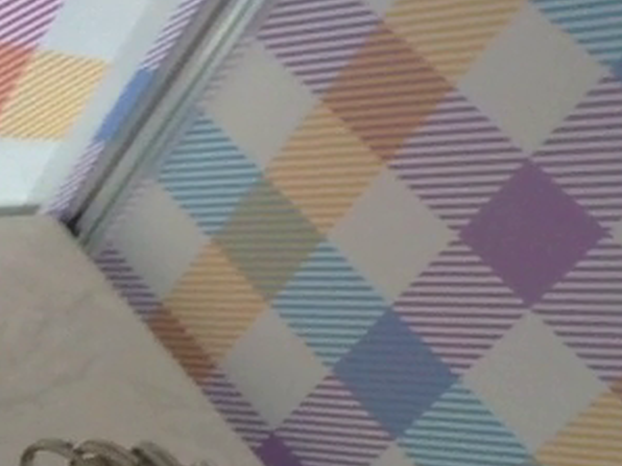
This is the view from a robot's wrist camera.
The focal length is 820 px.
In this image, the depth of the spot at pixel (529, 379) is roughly 677 mm.
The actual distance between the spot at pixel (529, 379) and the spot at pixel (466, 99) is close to 239 mm.
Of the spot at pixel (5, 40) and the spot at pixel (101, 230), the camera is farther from the spot at pixel (101, 230).
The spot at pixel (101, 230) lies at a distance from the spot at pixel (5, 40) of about 274 mm.
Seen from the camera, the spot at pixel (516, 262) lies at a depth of 678 mm.
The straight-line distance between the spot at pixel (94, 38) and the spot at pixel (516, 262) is 395 mm.
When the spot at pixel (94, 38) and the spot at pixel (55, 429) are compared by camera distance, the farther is the spot at pixel (94, 38).
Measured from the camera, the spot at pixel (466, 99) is 691 mm away.
